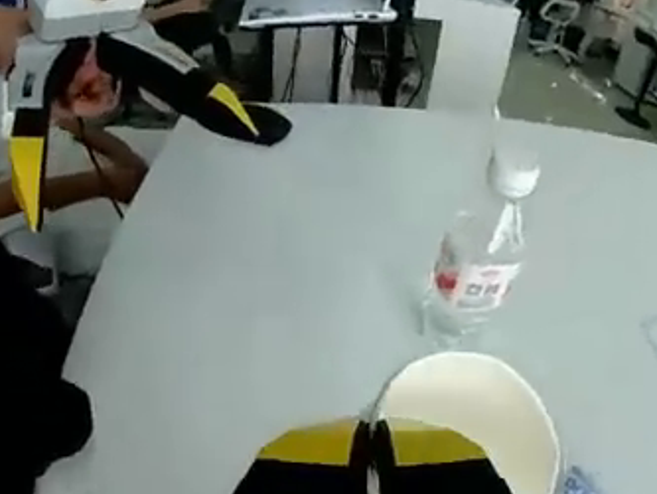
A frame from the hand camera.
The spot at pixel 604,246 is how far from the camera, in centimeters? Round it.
About 45 centimeters from the camera.
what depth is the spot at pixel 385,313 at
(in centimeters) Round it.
Depth: 38 centimeters.
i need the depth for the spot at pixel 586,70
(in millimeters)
It's roughly 3444 millimeters from the lens.
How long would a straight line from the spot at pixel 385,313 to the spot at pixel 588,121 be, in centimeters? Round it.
It comes to 296 centimeters.
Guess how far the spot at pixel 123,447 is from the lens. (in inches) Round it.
I'd say 11 inches.
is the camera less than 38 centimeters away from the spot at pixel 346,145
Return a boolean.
False
